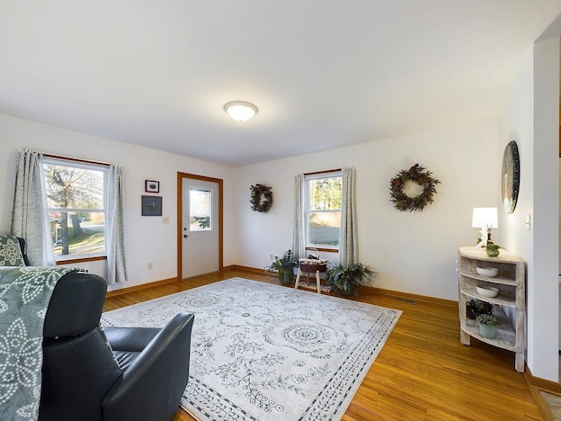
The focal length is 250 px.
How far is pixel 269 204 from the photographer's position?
522 cm

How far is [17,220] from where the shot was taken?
2959 mm

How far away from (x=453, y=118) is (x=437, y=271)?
2.00m

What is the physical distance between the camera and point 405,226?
12.2ft

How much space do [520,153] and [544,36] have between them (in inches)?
33.0

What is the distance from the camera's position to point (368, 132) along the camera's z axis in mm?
3567

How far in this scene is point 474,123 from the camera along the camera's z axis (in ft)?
10.5

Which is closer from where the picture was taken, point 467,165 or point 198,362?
point 198,362

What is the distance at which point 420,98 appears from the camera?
254cm

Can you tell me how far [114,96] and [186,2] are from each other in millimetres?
1553

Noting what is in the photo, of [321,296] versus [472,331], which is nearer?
[472,331]

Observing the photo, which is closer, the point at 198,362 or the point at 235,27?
the point at 235,27

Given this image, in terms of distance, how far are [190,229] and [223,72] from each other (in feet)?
11.8

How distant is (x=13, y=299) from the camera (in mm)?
869

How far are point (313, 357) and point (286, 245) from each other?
2970 millimetres

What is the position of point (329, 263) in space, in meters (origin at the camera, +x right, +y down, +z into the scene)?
(0.87, 0.93, 4.45)

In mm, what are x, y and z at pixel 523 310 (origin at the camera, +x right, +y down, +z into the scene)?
(1882, 775, 1943)

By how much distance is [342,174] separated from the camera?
428 cm

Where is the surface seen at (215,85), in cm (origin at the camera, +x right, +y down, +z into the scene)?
(-59, -113, 228)

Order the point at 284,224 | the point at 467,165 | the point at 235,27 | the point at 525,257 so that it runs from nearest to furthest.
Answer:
1. the point at 235,27
2. the point at 525,257
3. the point at 467,165
4. the point at 284,224

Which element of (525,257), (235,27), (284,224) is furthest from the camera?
(284,224)

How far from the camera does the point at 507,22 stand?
5.09ft

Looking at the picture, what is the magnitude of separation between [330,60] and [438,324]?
9.53 ft
